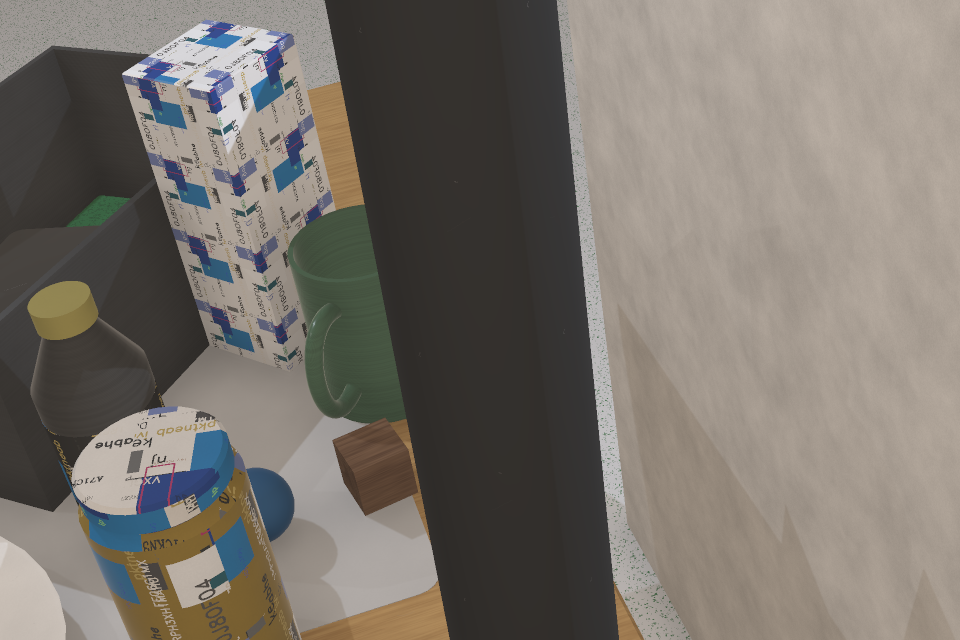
Of the box at (235, 177) and the jar at (180, 531), which has the smaller depth? jar
Of the block at (375, 466) and point (265, 359), which has the smaller depth? block at (375, 466)
Of point (428, 469) and point (618, 607), which has the smaller depth? point (428, 469)
